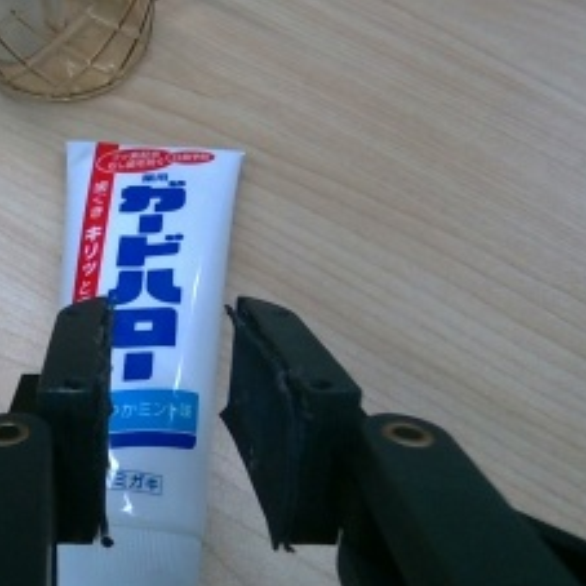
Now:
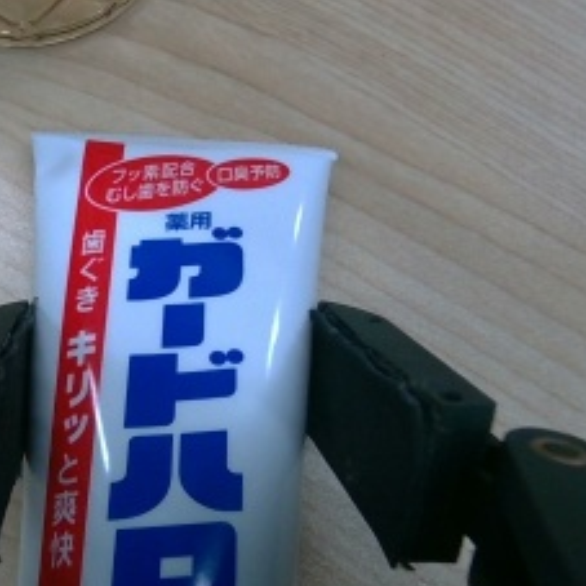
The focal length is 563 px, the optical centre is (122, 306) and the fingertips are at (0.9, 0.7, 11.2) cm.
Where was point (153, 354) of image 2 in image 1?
[133, 235]
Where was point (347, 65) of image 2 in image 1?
[255, 111]
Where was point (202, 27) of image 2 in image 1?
[168, 91]
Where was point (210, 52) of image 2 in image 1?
[172, 105]
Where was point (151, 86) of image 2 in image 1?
[136, 123]
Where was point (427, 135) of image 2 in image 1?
[305, 148]
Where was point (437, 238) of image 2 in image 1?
[312, 204]
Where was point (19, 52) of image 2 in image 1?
[57, 104]
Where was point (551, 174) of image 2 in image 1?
[383, 169]
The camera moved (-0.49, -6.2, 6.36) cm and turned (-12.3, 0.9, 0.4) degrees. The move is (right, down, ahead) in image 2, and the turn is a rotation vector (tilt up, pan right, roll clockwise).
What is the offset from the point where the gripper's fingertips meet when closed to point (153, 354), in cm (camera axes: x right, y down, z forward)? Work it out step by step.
Match in image 1: (133, 235)
Lens distortion: small
Corrected for the turn = (133, 235) rotated by (12.3, -0.9, -0.4) degrees = (124, 107)
Parallax in y = 107 - 354 = -247 px
Pixels from centre = 107 - 306 = -199 px
Depth = (focal length * move down - pixels from centre * move ahead) / parallax = (563 * (-6.2) - (-199) * 6.36) / (-247) = (-3490.6 - (-1265.64)) / (-247) = -2224.96 / (-247) = 9.0 cm
Right of the camera = (x - centre x) * depth / focal length = (153 - 122) * 9.0 / 563 = 0.5 cm
Down from the camera = (y - centre y) * depth / focal length = (354 - 306) * 9.0 / 563 = 0.8 cm
Offset = (right, down, depth) - fingertips = (0.5, 0.8, 9.0) - (0.9, 0.7, 11.2) = (-0.4, 0.1, -2.2) cm
Between the fingers? yes
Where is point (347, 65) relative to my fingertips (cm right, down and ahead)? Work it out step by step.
Match in image 1: (255, 111)
Lens distortion: small
Corrected for the turn = (255, 111) rotated by (12.3, -0.9, -0.4) degrees = (257, -38)
Parallax in y = -38 - 65 = -103 px
Pixels from centre = -38 - 306 = -344 px
Depth = (focal length * move down - pixels from centre * move ahead) / parallax = (563 * (-6.2) - (-344) * 6.36) / (-103) = (-3490.6 - (-2187.84)) / (-103) = -1302.76 / (-103) = 12.6 cm
Right of the camera = (x - centre x) * depth / focal length = (347 - 122) * 12.6 / 563 = 5.0 cm
Down from the camera = (y - centre y) * depth / focal length = (65 - 306) * 12.6 / 563 = -5.4 cm
Offset = (right, down, depth) - fingertips = (5.0, -5.4, 12.6) - (0.9, 0.7, 11.2) = (4.1, -6.1, 1.4) cm
Between the fingers? no
